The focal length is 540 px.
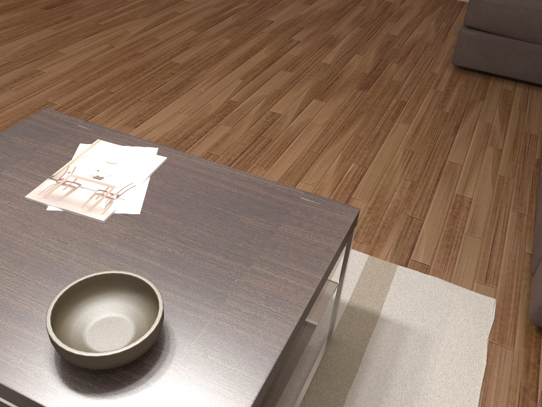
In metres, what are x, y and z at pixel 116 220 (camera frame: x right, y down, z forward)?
(-0.40, 0.04, 1.38)

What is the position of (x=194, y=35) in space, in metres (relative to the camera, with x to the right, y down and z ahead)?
(-0.57, -1.23, 3.99)

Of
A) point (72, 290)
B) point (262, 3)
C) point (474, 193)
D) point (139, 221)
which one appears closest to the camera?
point (72, 290)

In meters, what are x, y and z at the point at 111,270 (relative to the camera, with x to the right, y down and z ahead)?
(-0.37, 0.15, 1.24)

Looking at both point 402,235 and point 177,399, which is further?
point 402,235

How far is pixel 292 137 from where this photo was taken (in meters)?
2.91

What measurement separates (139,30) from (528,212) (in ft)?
9.62

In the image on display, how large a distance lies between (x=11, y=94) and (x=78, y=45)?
788 millimetres

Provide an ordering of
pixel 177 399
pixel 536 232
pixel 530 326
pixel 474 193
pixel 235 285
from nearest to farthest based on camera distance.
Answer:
pixel 177 399, pixel 235 285, pixel 530 326, pixel 536 232, pixel 474 193

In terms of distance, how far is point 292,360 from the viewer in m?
1.43

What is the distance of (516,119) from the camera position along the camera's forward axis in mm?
3272

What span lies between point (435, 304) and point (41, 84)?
99.6 inches

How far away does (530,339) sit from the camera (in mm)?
1899

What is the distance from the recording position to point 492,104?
11.2 feet

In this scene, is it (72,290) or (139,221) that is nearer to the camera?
(72,290)

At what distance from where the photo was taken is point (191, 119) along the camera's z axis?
9.80 ft

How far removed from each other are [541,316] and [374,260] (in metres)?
0.62

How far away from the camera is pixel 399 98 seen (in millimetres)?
3392

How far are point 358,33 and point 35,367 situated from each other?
151 inches

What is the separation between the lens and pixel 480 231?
237cm

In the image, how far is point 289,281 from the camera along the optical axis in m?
1.26

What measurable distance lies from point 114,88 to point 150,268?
87.8 inches

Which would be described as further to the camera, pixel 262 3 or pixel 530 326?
pixel 262 3
